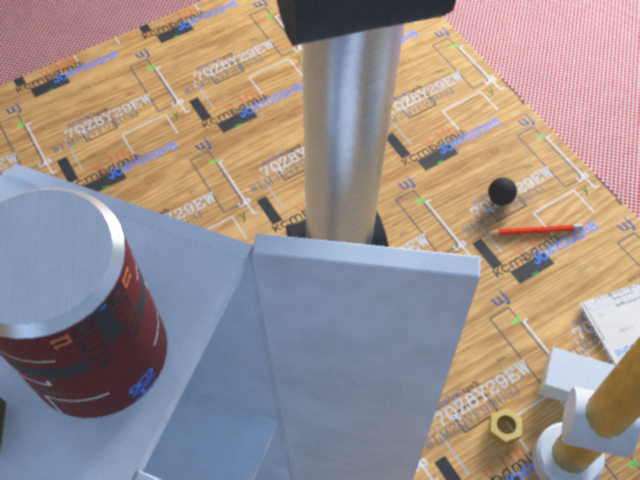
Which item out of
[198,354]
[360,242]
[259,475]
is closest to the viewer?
[198,354]

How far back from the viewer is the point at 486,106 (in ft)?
4.24

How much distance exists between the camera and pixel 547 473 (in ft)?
3.13

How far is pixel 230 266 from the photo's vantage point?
45.6cm

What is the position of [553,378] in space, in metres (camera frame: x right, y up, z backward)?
(0.299, -0.177, -1.012)

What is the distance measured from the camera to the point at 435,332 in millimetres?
520

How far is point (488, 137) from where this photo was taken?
1.26 meters

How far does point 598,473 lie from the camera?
3.124 feet

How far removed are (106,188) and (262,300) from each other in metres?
0.78

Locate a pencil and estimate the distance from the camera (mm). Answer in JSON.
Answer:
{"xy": [537, 229], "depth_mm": 1159}

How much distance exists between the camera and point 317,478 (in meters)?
0.89

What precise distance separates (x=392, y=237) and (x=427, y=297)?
690mm

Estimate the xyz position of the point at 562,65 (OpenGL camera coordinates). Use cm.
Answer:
(73.8, 53.1, -240.6)

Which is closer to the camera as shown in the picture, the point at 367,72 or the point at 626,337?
the point at 367,72

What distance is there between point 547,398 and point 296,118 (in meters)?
0.58

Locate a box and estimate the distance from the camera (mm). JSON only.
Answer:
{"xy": [571, 374], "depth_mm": 1014}

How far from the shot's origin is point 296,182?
1222 millimetres

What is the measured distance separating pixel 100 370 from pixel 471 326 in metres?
0.79

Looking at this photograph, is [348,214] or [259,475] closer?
[348,214]
